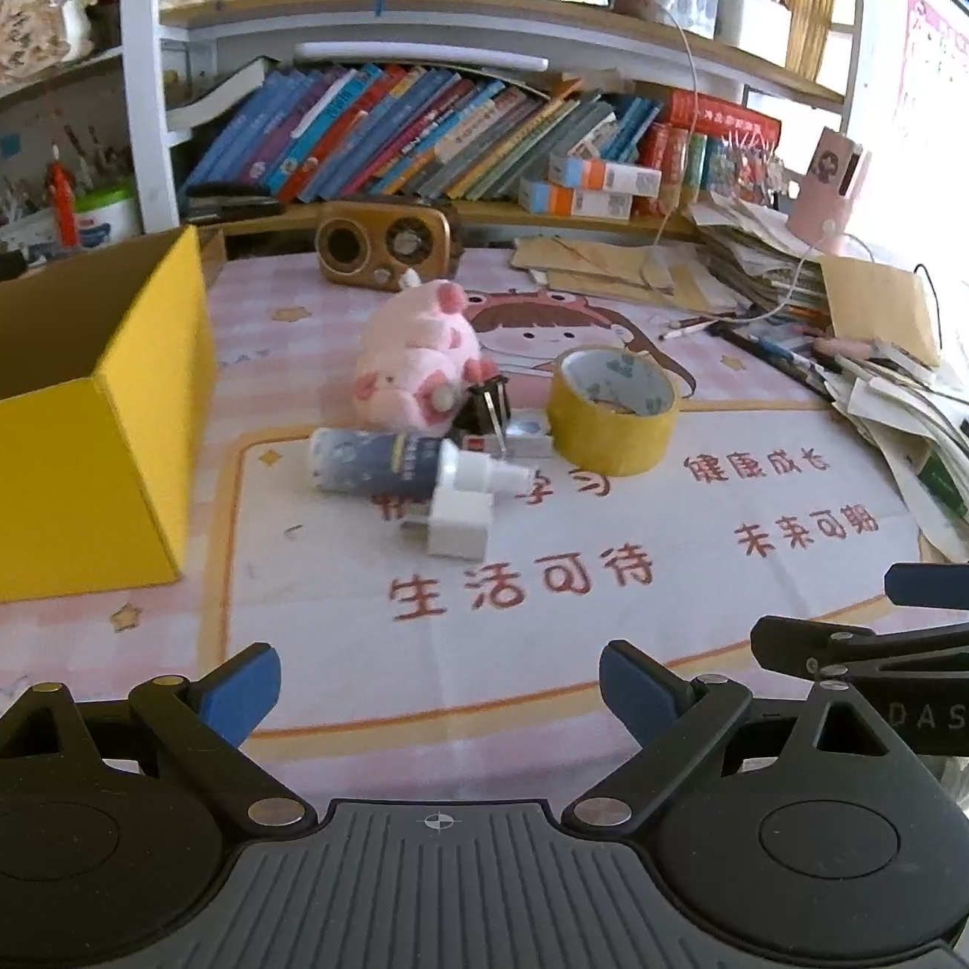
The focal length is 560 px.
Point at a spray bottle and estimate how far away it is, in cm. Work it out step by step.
Pixel: (381, 463)
Endpoints: (307, 457), (534, 477)
Apparent size = √((534 − 307)² + (477 − 457)²) = 228 px
True size ≈ 11.5 cm
Depth = focal length × true size ÷ apparent size = 560 × 11.5 ÷ 228 = 28.2 cm
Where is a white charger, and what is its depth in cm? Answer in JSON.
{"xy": [459, 522], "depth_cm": 25.1}
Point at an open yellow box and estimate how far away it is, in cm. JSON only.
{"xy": [23, 455], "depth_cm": 17.3}
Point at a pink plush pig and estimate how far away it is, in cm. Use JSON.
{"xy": [418, 366], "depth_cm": 28.6}
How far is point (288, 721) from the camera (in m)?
0.202
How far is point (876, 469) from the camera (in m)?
0.341
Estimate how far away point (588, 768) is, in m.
0.195
